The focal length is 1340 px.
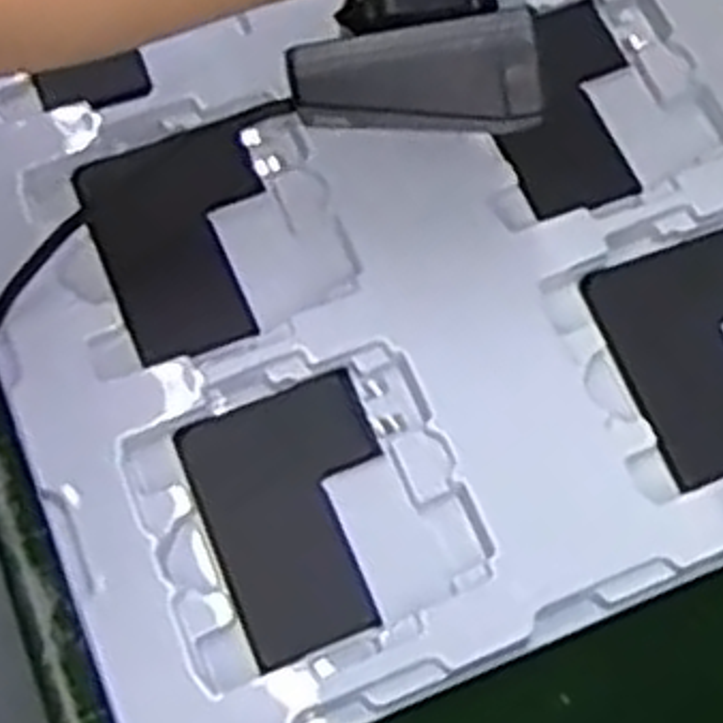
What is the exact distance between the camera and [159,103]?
45.5 cm

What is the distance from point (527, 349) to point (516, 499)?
0.050 m

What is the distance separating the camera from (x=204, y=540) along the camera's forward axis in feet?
1.325

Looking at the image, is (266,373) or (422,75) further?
(266,373)

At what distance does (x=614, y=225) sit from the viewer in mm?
441

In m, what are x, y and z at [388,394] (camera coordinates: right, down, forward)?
(0.009, 0.010, 0.427)

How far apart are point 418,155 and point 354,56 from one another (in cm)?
8.8

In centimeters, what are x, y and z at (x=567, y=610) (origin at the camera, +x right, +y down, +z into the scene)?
(6.0, 7.3, 39.6)

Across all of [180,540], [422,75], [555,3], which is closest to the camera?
[422,75]

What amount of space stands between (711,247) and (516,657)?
0.493 feet

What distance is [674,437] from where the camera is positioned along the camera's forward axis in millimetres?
414

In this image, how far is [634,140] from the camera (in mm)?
456

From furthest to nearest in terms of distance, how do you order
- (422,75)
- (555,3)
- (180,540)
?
(555,3), (180,540), (422,75)

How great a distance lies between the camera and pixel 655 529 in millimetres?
398

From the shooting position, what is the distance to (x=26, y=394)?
0.413 m

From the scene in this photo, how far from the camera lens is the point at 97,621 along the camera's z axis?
0.386m

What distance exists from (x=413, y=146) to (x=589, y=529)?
0.137 metres

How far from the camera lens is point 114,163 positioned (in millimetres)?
443

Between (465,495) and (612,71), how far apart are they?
16.9cm

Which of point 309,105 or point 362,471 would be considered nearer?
point 309,105

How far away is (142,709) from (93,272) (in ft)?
0.460

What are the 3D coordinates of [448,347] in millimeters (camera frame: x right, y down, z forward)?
(27, -4, 422)
